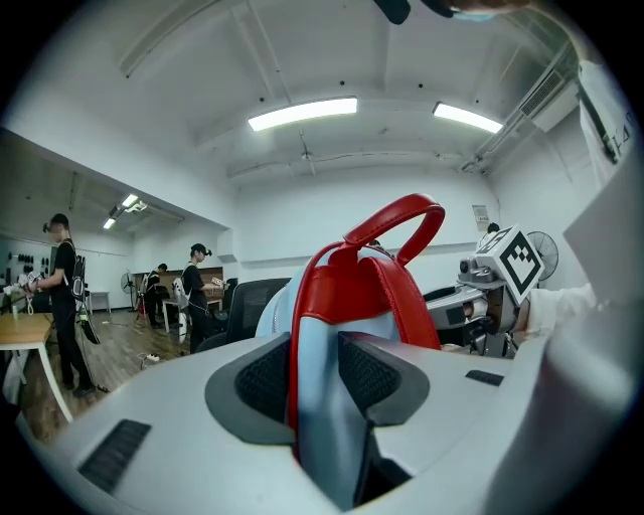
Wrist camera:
Q: I'd like to know the distance between the point at (355, 211) and the point at (247, 168). [m] A rough figure will do.
A: 2.2 metres
Q: Please report the distance between the lens and the point at (355, 211). [m] A rough figure will do.
A: 2.6 metres
Q: Give the depth of the point at (392, 231) relative to the camera. [m] A rough figure will do.
A: 2.5 metres
Q: camera to the point at (240, 228) distance pls
[m] A rough figure will do.
A: 2.9 metres
Q: What's the distance from my viewpoint to the point at (247, 168) (m)? A rough figure will do.
A: 2.5 metres
